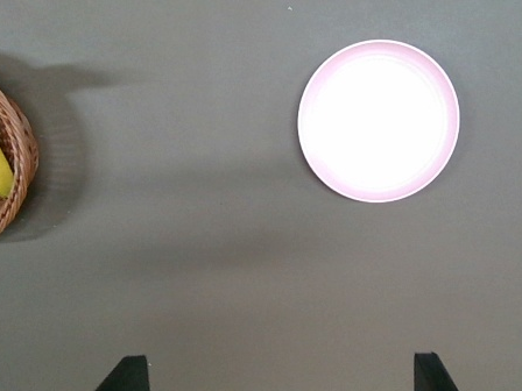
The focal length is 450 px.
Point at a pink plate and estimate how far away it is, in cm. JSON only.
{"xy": [379, 120], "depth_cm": 56.4}
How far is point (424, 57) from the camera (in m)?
0.537
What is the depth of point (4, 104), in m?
0.509
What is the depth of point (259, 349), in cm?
64.1
